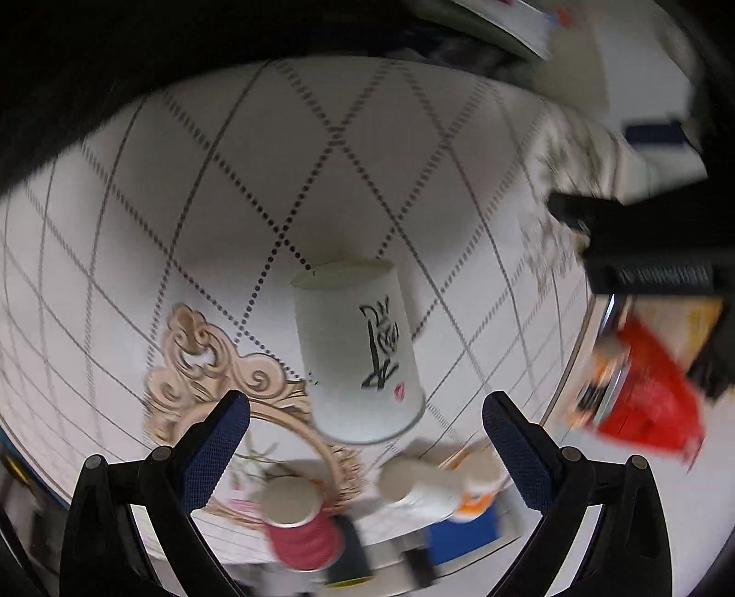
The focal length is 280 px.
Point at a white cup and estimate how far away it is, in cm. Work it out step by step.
Location: (366, 394)
Edges: (303, 361), (411, 343)
Apparent size = √((411 − 303)² + (361 − 343)²) = 109 px
Actual size ≈ 5.7 cm
Depth = focal length × actual size / apparent size = 280 × 5.7 / 109 = 14.6 cm
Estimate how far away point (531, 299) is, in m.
0.238
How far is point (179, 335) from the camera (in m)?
0.159
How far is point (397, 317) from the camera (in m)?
0.137
